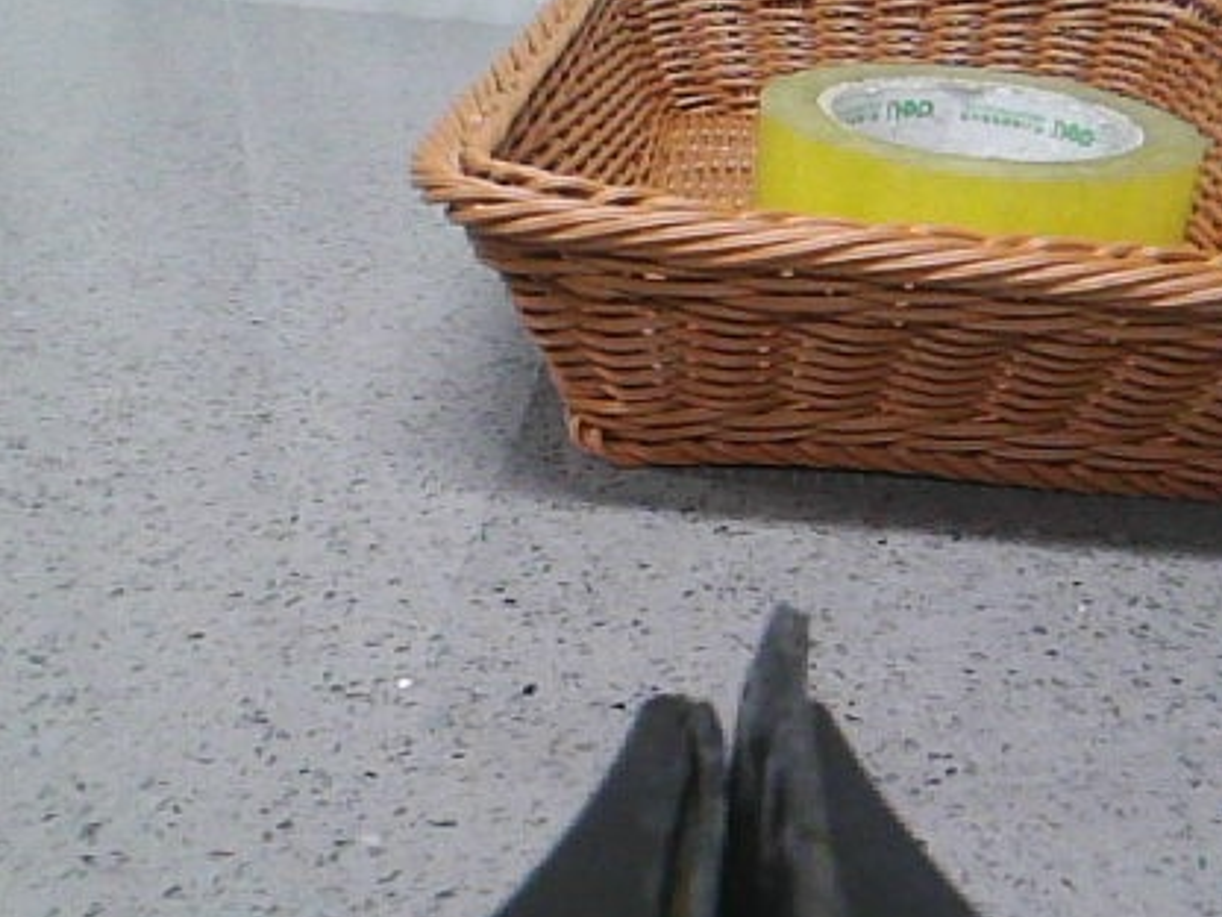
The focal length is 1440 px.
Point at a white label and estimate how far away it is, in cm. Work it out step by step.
Pixel: (912, 113)
Endpoints: (820, 103), (1144, 135)
Apparent size = √((1144 − 820)² + (135 − 103)²) = 326 px
Actual size ≈ 8.4 cm
Depth = focal length × actual size / apparent size = 1440 × 8.4 / 326 = 37.1 cm
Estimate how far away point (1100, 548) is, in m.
0.30
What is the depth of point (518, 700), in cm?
24.4
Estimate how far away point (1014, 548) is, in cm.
30.2
